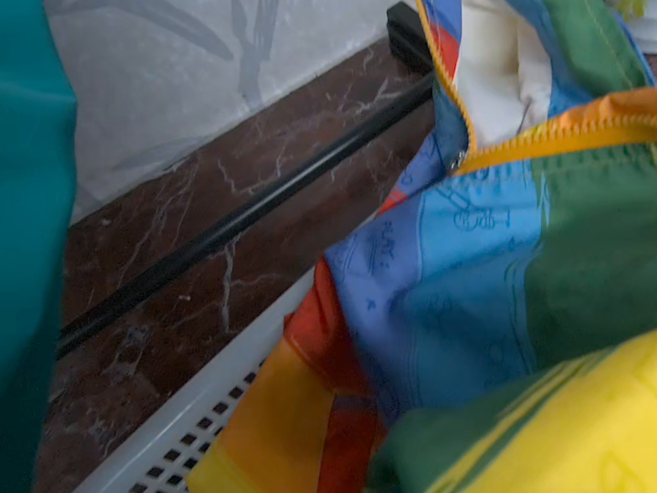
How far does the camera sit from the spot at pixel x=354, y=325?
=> I'd say 8.0 inches.
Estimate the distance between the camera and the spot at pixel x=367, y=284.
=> Close to 8.0 inches.
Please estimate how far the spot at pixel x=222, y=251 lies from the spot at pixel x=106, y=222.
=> I'd say 5.6 inches.
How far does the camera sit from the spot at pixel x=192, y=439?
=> 10.4 inches or so.
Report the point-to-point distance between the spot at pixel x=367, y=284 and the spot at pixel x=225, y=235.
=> Looks like 9.9 inches.
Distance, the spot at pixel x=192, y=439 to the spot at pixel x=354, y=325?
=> roughly 4.8 inches
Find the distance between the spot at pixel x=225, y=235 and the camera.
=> Estimated at 16.9 inches.
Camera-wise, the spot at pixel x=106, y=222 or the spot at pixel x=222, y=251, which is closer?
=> The nearer one is the spot at pixel x=222, y=251.
